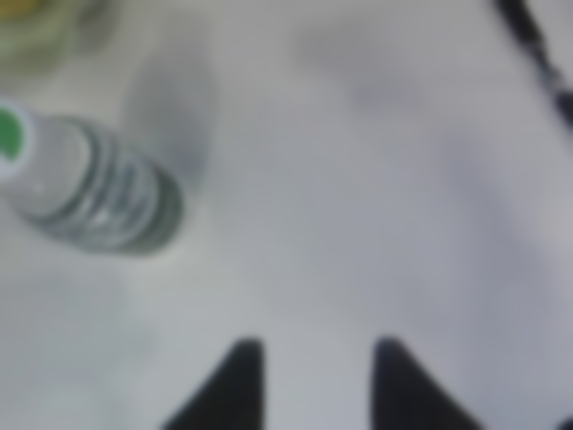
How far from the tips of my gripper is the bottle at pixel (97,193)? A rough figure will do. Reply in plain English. The gap between the jaw tips and the bottle at pixel (97,193) is about 162 mm.
